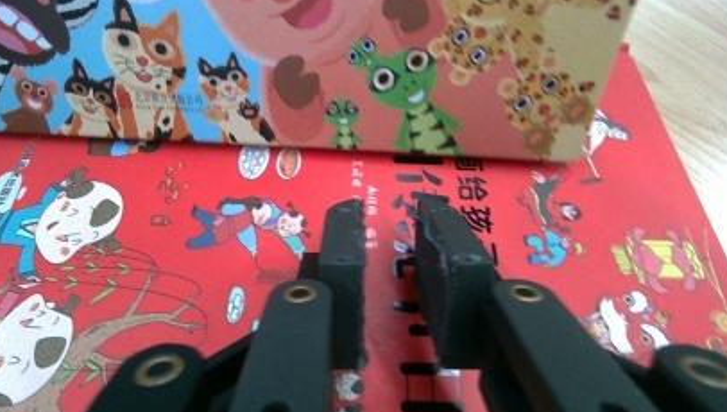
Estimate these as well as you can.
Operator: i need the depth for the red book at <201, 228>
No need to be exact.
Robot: Roughly 12 centimeters.
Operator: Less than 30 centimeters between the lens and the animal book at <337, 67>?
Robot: Yes.
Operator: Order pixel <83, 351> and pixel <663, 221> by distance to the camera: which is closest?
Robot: Pixel <83, 351>.
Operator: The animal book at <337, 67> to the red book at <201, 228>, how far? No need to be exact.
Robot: Roughly 6 centimeters.
